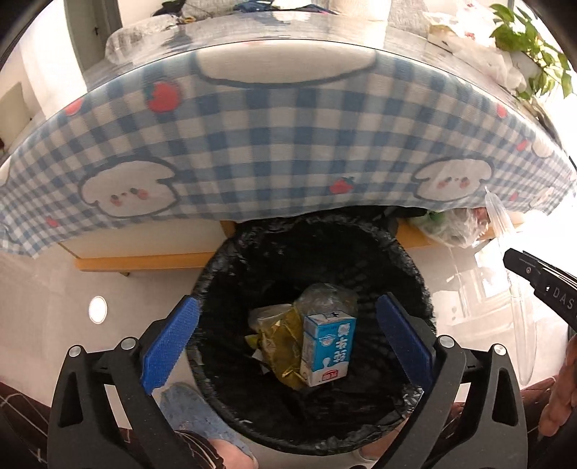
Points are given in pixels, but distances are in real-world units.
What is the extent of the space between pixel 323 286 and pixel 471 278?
546 millimetres

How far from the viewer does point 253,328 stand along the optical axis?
0.319 metres

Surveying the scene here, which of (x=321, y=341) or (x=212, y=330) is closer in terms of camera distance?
(x=212, y=330)

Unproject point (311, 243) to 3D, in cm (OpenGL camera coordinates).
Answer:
(3.4, -0.8, -29.6)

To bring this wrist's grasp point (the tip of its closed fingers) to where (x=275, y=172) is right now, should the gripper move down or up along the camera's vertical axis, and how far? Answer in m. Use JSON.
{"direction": "up", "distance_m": 0.085}

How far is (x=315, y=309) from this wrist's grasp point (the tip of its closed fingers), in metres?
0.247

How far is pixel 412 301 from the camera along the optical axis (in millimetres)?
236

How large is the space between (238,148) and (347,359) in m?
0.318

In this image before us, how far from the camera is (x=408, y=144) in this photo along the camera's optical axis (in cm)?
14.8

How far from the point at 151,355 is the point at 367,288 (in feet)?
1.046

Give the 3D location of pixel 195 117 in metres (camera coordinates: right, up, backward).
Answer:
(-0.057, 0.075, -0.116)

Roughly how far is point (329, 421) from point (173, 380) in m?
0.372

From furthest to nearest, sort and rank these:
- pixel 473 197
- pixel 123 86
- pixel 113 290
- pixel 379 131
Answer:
pixel 113 290
pixel 473 197
pixel 379 131
pixel 123 86

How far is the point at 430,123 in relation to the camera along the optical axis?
12.7cm

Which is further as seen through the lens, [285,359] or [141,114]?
[285,359]

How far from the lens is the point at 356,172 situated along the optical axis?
0.175 m

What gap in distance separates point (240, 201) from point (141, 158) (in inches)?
3.73

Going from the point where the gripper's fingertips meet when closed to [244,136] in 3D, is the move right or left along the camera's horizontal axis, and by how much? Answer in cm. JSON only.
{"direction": "left", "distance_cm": 2.8}

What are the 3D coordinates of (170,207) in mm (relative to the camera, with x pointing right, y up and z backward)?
(-110, 28, -190)

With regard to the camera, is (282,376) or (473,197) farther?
(282,376)

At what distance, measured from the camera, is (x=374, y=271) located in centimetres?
29.0

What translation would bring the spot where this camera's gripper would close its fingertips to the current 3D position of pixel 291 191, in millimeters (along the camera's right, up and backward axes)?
(4, 74, -58)

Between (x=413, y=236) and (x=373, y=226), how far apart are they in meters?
0.165

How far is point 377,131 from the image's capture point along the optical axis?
0.137 metres

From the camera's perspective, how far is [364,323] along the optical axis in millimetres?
330

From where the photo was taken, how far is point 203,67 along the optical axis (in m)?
0.089

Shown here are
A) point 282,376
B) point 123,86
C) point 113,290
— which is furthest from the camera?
point 113,290
